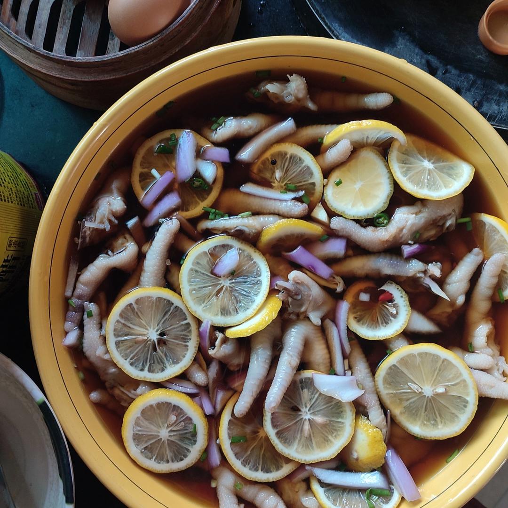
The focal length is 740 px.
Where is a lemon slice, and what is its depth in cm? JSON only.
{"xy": [427, 391], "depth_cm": 38.3}
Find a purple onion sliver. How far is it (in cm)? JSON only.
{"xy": [351, 479], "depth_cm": 38.6}
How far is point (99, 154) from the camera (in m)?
0.379
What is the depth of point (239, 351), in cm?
39.3
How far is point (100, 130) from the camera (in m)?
0.374
